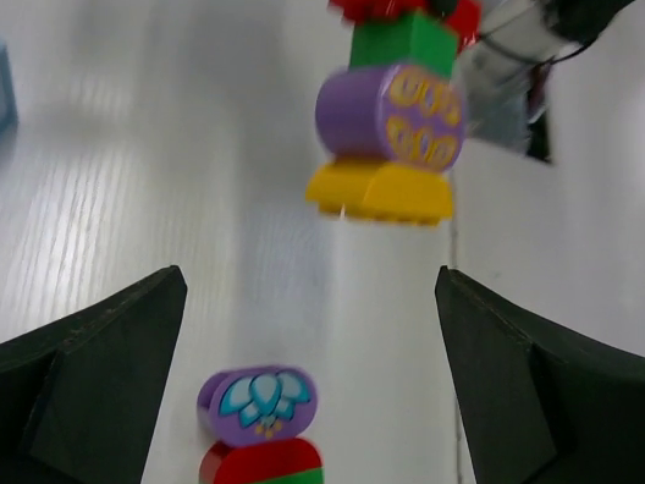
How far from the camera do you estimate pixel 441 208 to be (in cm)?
20.4

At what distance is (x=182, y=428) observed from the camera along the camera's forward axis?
0.904ft

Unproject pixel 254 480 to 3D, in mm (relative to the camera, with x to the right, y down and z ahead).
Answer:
(-36, 126, 258)

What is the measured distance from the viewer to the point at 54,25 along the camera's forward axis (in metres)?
0.287

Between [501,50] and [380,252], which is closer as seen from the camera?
[380,252]

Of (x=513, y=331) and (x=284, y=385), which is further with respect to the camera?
(x=284, y=385)

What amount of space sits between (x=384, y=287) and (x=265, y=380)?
4.83 inches

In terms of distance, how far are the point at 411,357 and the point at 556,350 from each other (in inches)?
11.07

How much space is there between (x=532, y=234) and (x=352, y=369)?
222 mm

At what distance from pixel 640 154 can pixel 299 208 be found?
1.492 feet

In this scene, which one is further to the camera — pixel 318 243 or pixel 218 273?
pixel 318 243

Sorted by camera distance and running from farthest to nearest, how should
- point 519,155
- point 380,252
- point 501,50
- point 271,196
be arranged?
1. point 519,155
2. point 501,50
3. point 380,252
4. point 271,196

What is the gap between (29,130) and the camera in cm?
27.0

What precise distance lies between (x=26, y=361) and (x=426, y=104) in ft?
0.514

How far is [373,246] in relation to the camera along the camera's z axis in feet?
1.177

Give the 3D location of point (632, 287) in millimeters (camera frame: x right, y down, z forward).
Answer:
(320, 47, 489)

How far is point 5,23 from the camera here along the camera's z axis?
0.275 m

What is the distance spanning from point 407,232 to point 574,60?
0.336 meters

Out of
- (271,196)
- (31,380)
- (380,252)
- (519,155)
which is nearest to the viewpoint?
(31,380)

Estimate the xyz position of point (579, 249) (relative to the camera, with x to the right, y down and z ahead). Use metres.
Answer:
(0.251, 0.008, 0.462)

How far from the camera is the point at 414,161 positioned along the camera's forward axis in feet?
0.610

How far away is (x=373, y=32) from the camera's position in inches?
7.27

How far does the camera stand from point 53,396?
83 mm
